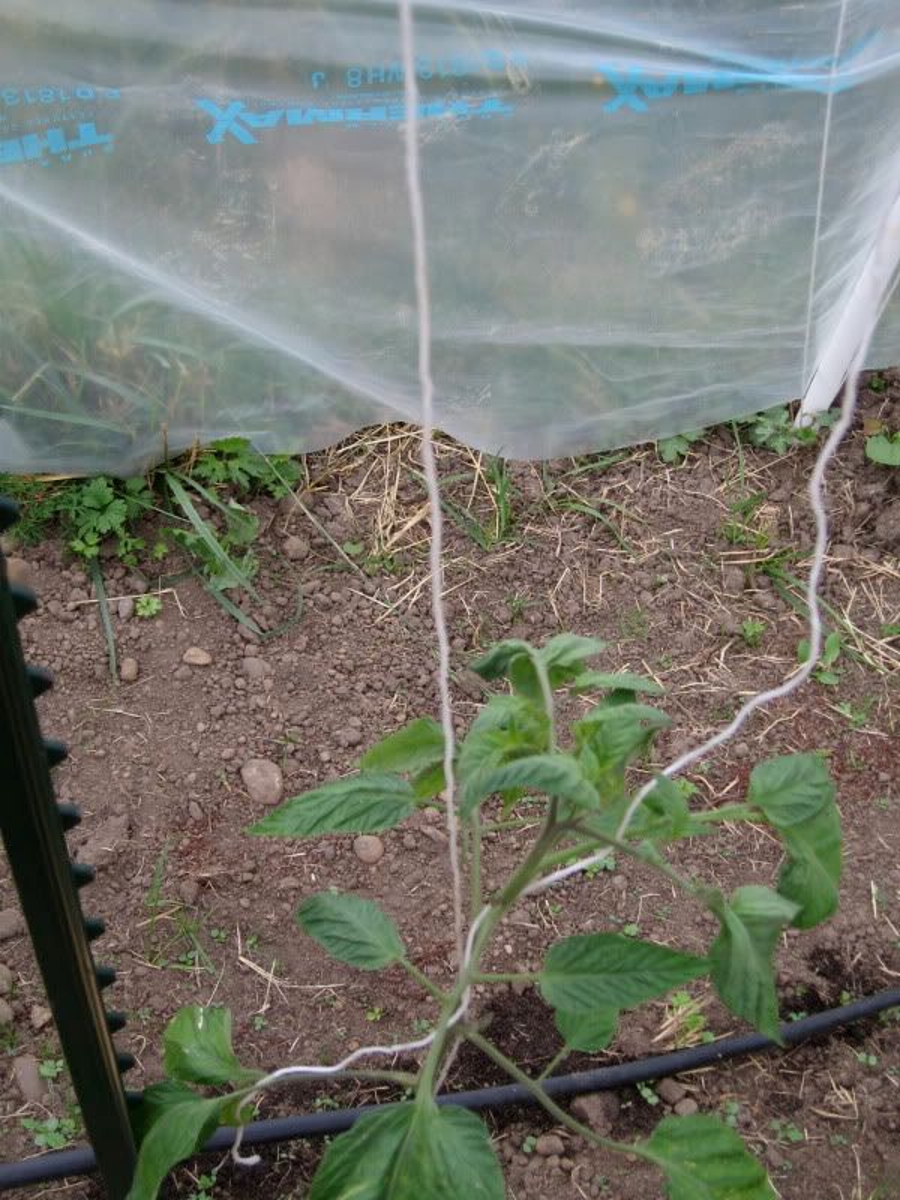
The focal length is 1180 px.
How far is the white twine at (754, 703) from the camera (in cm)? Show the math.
Edges: (868, 333), (523, 896)
Physical size ≈ 44.9 cm
Size in the image = √((868 - 523)² + (896 - 333)²) = 660 px
Distance = focal length · physical size / size in the image = 1180 · 44.9 / 660 = 80.3 cm
